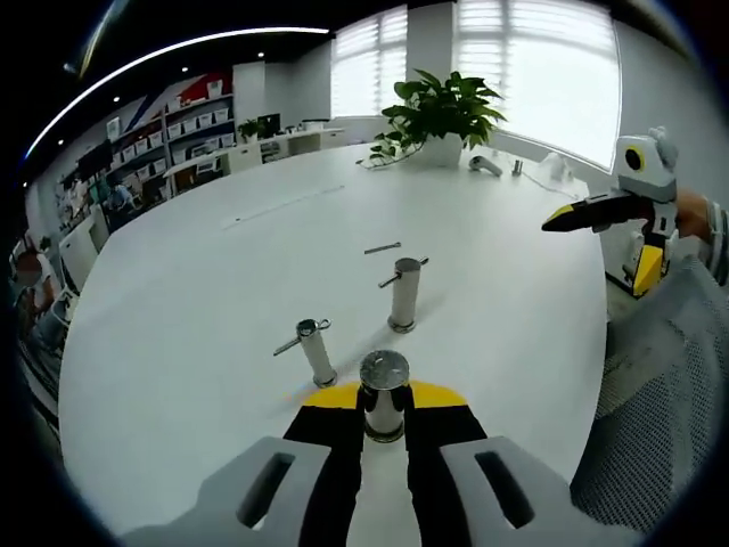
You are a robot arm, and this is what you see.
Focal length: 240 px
Straight-line distance, the held pin @ (385, 389) to the plant @ (441, 111)?
A: 1.248 m
B: 0.785 m
B: 0.785 m
Straight-line distance, the point at (321, 97) to the point at (500, 133)?
A: 3.244 m
B: 1.492 m
A: 3.244 m
Straight-line distance, the point at (555, 426) to the point at (262, 335)?
A: 0.152 m
B: 0.262 m
C: 0.786 m
D: 0.454 m
B: 0.262 m
Straight-line distance, the point at (534, 241) to the point at (303, 104)?
A: 5.084 m
B: 7.969 m
A: 5.084 m
